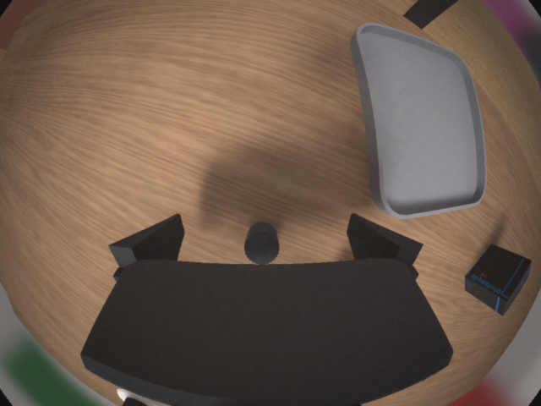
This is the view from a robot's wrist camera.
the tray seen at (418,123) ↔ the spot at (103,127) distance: 25 centimeters
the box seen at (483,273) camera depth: 13 centimeters
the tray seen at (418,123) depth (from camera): 12 centimeters
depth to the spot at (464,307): 16 centimeters
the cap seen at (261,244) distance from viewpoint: 11 centimeters
